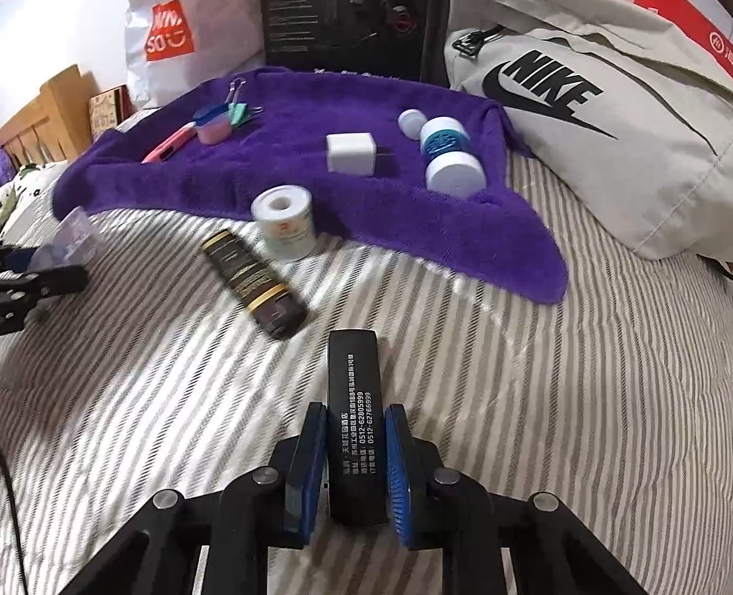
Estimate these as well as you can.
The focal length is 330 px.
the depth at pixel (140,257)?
176 mm or so.
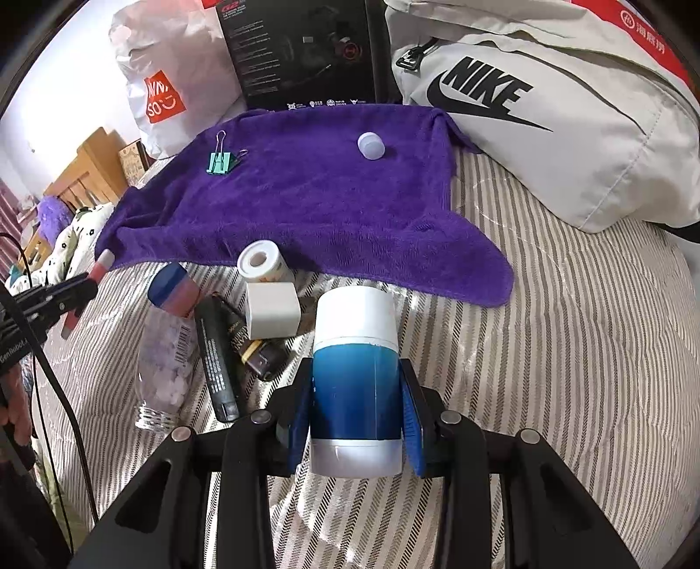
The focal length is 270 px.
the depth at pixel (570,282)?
154 mm or so.
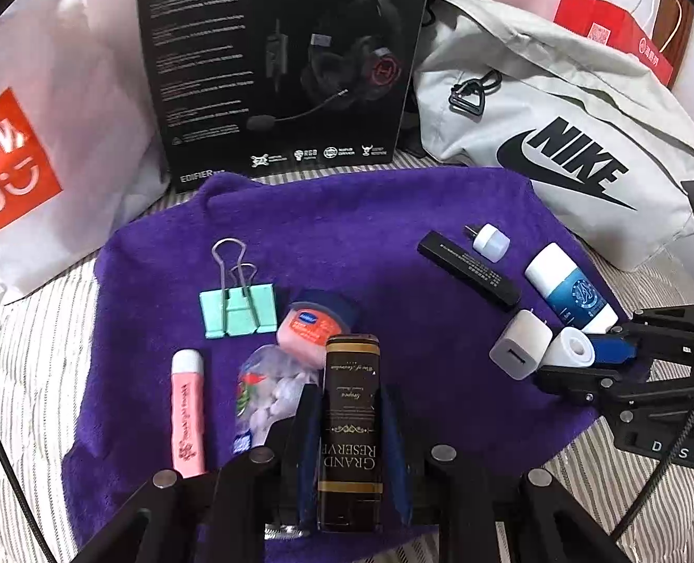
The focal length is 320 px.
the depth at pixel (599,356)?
150 mm or so.
